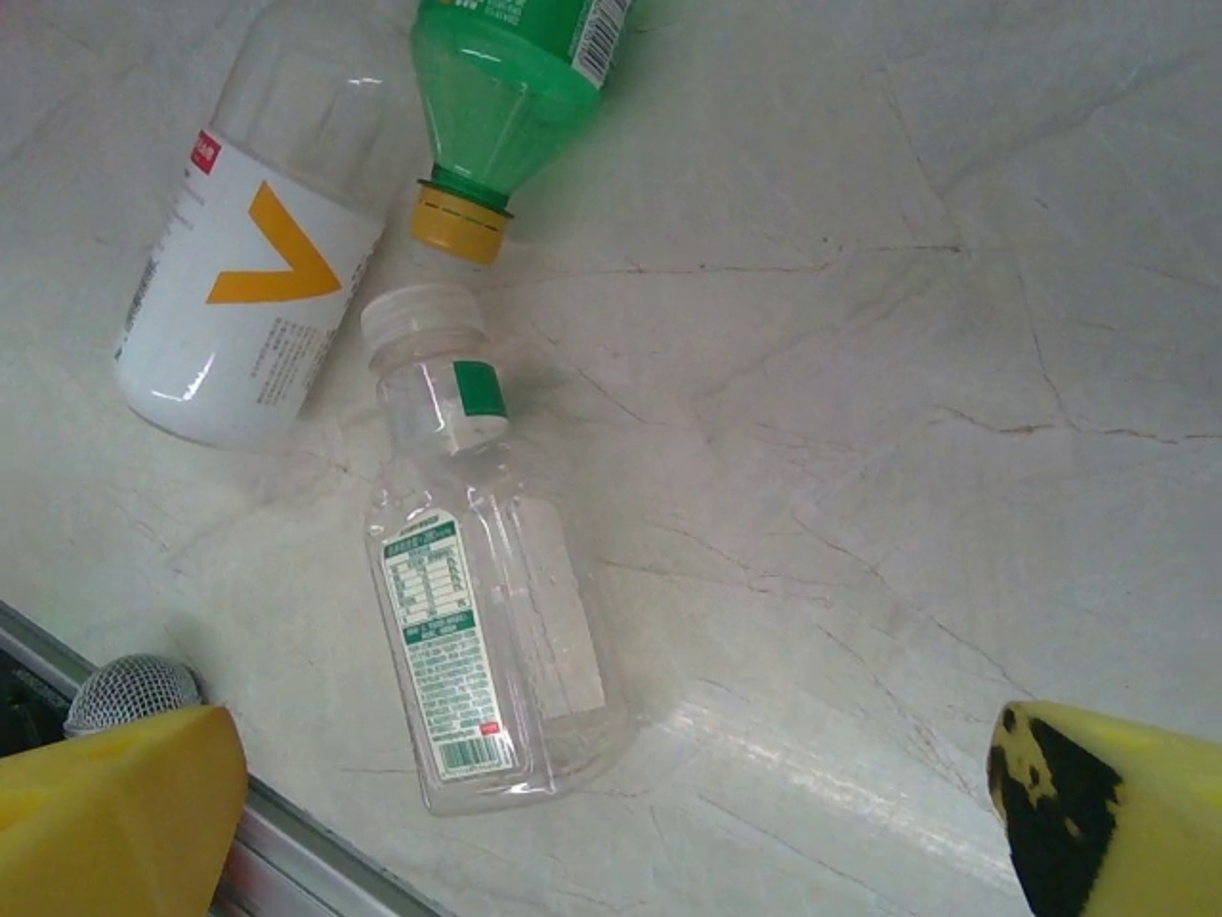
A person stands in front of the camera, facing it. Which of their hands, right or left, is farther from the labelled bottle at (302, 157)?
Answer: left
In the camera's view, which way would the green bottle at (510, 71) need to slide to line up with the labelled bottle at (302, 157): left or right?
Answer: left
